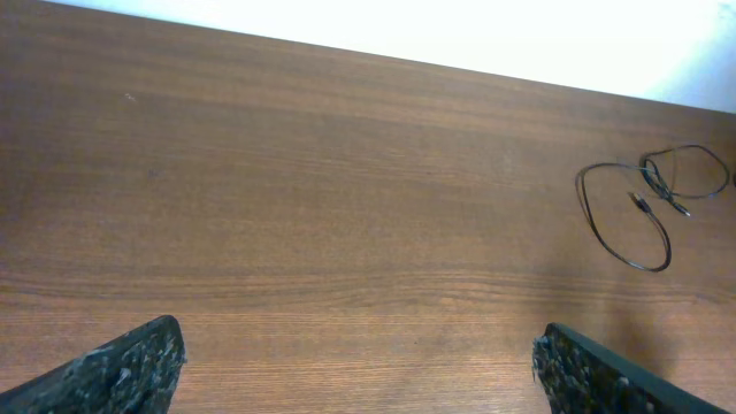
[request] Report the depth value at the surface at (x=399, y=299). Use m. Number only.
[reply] 0.42
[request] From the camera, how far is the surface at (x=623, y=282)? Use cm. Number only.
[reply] 51
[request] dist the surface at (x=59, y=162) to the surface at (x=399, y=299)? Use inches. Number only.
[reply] 16
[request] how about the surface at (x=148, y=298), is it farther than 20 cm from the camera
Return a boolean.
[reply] True
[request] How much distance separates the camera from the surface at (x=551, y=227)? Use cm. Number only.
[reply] 52
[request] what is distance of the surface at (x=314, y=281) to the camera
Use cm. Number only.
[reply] 40
